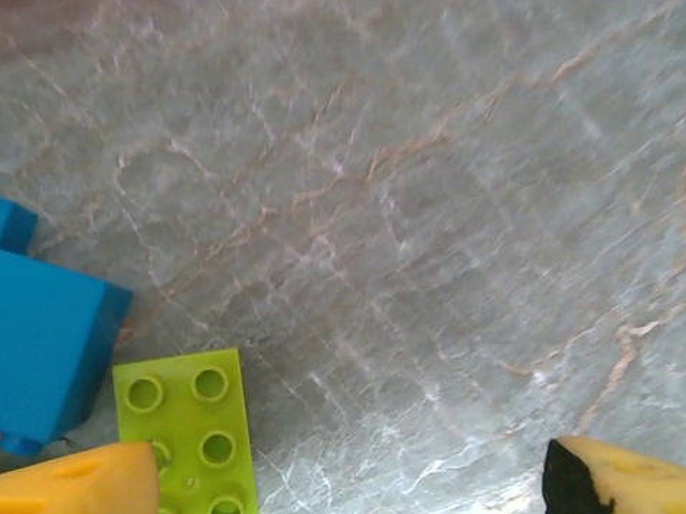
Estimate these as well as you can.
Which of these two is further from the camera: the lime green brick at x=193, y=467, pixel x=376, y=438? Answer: Pixel x=376, y=438
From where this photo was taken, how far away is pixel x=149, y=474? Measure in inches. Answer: Approx. 3.7 inches
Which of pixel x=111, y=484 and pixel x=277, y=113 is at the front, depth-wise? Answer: Pixel x=111, y=484
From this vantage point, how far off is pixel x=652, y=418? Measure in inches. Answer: Approx. 7.2 inches
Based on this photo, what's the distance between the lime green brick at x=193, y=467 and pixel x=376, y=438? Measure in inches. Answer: Approx. 2.2 inches
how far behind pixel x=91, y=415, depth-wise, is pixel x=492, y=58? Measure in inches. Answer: Approx. 1.3 inches
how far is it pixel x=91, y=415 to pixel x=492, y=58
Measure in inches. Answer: Approx. 6.6 inches
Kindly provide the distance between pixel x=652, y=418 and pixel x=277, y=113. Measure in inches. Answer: Approx. 6.1 inches
